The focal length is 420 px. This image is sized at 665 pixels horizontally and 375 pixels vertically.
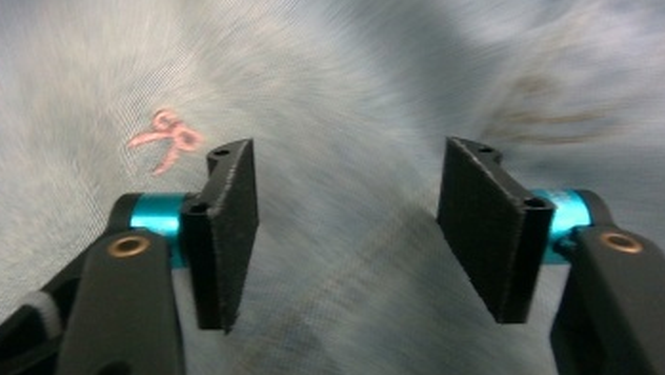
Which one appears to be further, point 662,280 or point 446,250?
point 446,250

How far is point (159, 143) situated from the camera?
142mm

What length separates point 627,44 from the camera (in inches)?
6.47

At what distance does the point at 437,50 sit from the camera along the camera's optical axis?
0.534 ft

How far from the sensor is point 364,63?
15.9 cm

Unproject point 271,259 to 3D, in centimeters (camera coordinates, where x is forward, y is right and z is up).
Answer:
(12.3, -1.8, -2.2)

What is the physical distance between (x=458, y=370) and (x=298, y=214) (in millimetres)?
63

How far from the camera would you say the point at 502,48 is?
163 mm

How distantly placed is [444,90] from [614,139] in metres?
0.059

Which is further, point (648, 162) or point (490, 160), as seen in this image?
point (648, 162)

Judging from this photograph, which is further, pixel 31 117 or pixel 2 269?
pixel 31 117

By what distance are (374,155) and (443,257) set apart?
40 mm

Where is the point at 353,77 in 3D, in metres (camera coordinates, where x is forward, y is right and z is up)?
(0.156, 0.008, 0.041)

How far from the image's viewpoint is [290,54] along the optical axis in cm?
16.2

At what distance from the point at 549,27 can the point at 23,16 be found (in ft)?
0.720

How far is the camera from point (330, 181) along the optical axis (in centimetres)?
13.6

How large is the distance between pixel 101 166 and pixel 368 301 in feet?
0.327

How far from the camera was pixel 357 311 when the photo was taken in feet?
0.381

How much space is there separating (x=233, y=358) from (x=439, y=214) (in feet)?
0.233

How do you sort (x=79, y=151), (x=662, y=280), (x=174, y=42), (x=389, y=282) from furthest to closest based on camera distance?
(x=174, y=42)
(x=79, y=151)
(x=389, y=282)
(x=662, y=280)

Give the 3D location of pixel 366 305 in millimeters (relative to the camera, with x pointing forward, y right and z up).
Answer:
(117, 10, -33)

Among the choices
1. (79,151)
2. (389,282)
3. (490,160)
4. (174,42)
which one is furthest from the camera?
(174,42)

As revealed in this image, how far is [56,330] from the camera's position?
0.067 m
